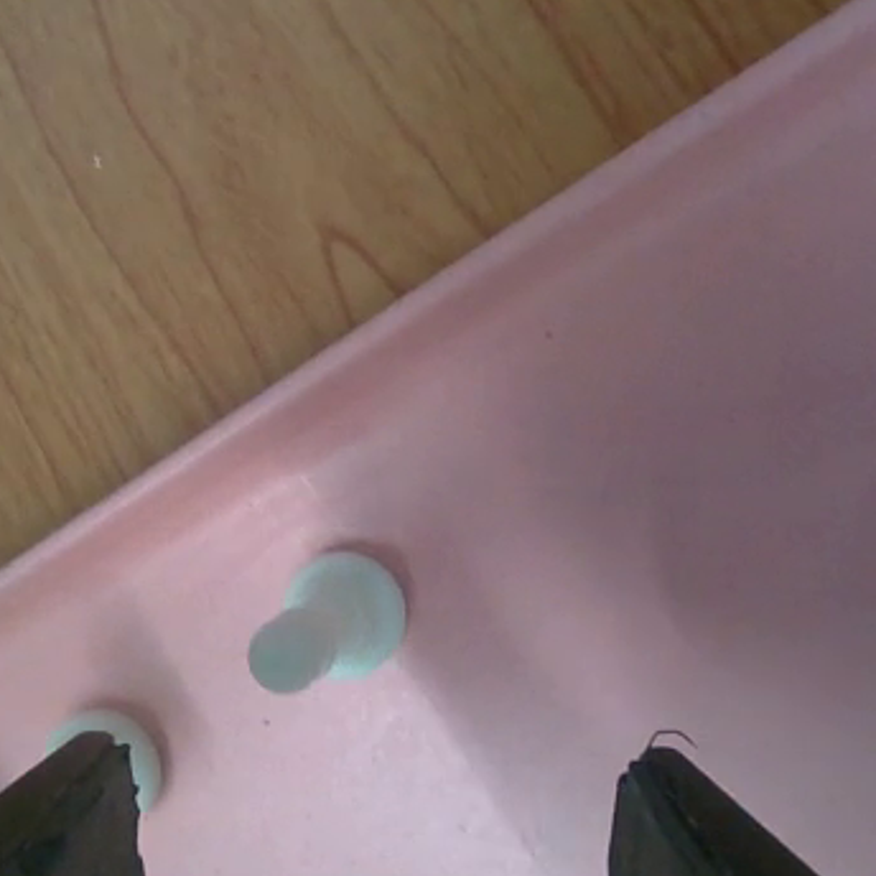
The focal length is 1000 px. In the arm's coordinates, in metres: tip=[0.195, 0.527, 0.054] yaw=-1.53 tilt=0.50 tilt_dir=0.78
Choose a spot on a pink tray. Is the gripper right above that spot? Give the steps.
Pink tray: pixel (783, 452)
Where the gripper would land: (470, 696)
Gap right in the image ≈ 0.034 m
Gap up in the image ≈ 0.033 m
Image right, in the arm's axes = (cos(yaw), sin(yaw)) = (cos(-1.53), sin(-1.53)) = (0.041, -0.999)
Image up, in the arm's axes = (-sin(yaw), cos(yaw)) = (0.999, 0.041)
Move = gap right * image right + gap up * image up = 0.034 * (0.041, -0.999) + 0.033 * (0.999, 0.041) = (0.034, -0.033) m
New position = tip + move = (0.195, 0.527) + (0.034, -0.033) = (0.229, 0.494) m
Length of the move = sqrt(0.034^2 + (-0.033)^2) = 0.047 m
Lined up (within 0.02 m)? 0.047 >= 0.02, so no
